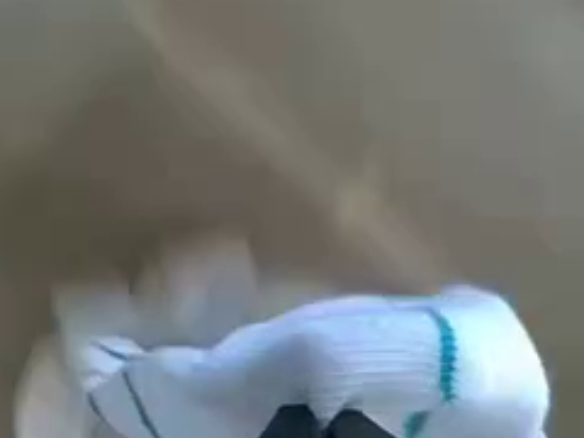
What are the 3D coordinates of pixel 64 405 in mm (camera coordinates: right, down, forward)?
(-87, 71, 291)

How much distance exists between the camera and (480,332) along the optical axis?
0.127 m

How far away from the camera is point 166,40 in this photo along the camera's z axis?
355 millimetres

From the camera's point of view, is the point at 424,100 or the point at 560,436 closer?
the point at 424,100

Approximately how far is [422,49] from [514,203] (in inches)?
2.75

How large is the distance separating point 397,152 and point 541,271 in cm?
7.2

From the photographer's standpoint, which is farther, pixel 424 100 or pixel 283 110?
pixel 283 110

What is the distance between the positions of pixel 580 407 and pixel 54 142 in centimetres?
26.3

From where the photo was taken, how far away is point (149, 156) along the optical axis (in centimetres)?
35.0

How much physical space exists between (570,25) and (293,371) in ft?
0.418

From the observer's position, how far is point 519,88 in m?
0.233

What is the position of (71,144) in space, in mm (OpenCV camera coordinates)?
(-95, -31, 341)

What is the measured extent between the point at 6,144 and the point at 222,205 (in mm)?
96

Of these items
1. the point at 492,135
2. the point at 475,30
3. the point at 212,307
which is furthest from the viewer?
the point at 212,307

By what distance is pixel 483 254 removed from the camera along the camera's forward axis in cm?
33.1

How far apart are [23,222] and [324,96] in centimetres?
13.6

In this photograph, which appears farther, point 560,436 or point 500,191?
point 560,436

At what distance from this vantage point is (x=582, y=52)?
0.678 ft

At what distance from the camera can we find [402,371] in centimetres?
12.0

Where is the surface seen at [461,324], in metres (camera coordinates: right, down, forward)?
(0.027, 0.017, 0.127)

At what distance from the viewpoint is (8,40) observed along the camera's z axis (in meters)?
0.341

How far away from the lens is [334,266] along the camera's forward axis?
36.7 cm

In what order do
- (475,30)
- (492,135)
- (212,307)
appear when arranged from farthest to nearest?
(212,307)
(492,135)
(475,30)
